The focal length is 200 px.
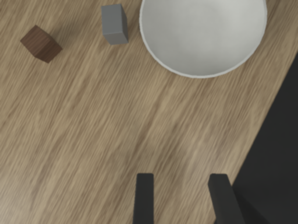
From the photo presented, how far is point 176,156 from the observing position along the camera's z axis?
283 mm

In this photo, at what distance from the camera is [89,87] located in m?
0.30

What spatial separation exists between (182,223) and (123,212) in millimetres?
86

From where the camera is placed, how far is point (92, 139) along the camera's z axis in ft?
0.98

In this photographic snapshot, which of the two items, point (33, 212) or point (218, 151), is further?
point (33, 212)

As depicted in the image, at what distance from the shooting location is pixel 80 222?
29.3cm

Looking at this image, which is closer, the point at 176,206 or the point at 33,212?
the point at 176,206

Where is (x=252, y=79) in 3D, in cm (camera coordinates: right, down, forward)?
(14.6, -4.5, 27.8)

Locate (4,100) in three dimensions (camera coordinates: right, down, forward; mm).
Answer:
(-234, -18, 317)

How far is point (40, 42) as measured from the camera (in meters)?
0.28

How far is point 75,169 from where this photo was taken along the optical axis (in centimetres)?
29.8

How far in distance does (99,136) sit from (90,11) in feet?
0.64

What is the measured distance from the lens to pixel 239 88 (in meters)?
0.28

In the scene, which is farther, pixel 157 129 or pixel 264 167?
pixel 264 167

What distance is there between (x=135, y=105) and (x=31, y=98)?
0.17 metres

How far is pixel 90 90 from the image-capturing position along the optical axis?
0.991ft

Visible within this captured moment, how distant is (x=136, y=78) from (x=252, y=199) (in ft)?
3.05
